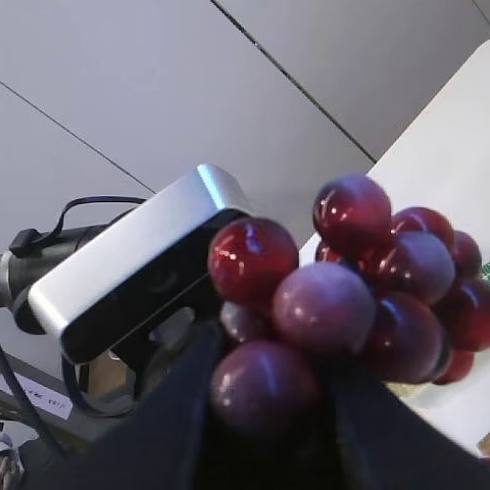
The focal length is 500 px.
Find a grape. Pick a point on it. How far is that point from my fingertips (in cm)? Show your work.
Where the fingertips would meet: at (263, 330), depth ≈ 12.1 cm
Grape: at (324, 305), depth ≈ 8.9 cm
Ahead = object depth - fingertip depth = 8.9 - 12.1 = -3.2 cm
Right of the fingertips ≈ 1.1 cm
Down from the fingertips ≈ -1.1 cm
Straight-line distance = √(ahead² + right² + down²) = √((-3.2)² + 1.1² + (-1.1)²) = 3.6 cm
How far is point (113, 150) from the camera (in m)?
1.178
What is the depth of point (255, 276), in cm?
10.2
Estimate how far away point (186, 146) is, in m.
1.209
